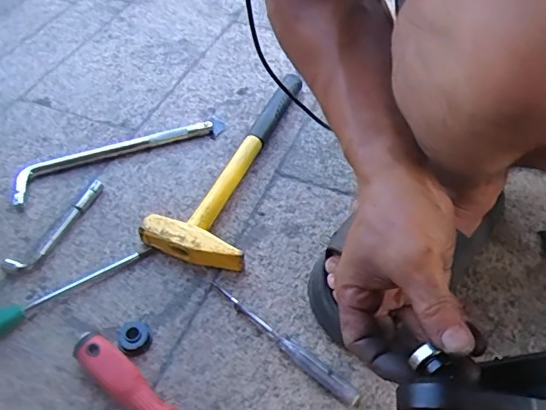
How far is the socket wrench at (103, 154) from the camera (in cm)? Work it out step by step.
Edge pixels: (10, 200), (221, 121)
Actual span across the view ≈ 27.8 cm
Span in pixels = √((221 − 10)² + (200 − 121)²) = 225 px
Focal length ≈ 500 px
Depth = focal length × actual span / span in pixels = 500 × 27.8 / 225 = 61.8 cm
